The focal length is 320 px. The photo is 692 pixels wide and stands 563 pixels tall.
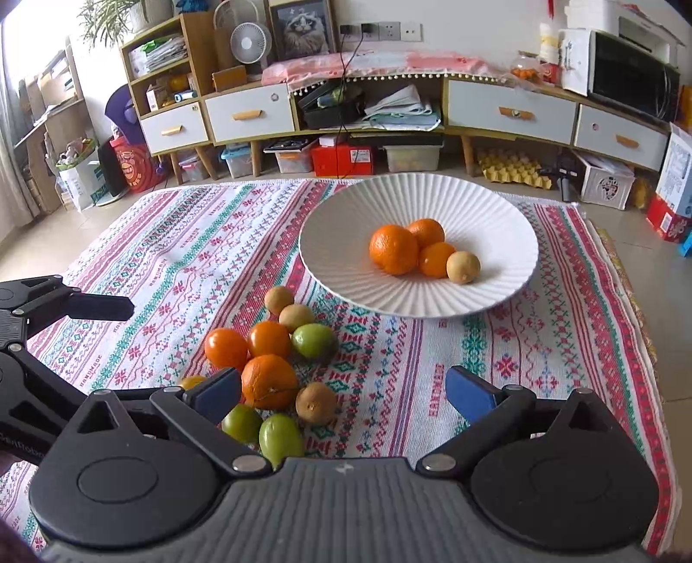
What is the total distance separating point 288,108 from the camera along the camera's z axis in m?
1.026

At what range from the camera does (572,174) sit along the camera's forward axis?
91.5 centimetres

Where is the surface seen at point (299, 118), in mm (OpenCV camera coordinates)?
(-162, -650, 1055)

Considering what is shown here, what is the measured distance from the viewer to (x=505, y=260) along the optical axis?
0.248 metres

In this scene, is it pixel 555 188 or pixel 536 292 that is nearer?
pixel 536 292

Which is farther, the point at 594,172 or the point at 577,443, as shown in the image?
the point at 594,172

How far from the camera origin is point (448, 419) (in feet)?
0.615

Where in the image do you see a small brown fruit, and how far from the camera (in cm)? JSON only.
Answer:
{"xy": [462, 267], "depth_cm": 23.7}

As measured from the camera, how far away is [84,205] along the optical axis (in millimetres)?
1508

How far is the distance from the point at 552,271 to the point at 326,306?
22.0 centimetres

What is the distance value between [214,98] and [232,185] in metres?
0.873

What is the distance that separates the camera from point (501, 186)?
1049 millimetres

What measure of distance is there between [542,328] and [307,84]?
1.084 m

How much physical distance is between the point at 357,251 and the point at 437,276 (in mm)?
78

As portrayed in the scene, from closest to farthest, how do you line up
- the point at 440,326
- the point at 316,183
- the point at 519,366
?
the point at 519,366 < the point at 440,326 < the point at 316,183

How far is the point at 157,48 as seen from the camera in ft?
2.809

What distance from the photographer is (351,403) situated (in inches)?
8.18

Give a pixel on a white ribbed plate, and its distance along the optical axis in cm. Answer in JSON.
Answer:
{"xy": [432, 186], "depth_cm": 33.4}

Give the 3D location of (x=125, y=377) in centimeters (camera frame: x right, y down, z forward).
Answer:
(-19.6, 7.5, 23.5)
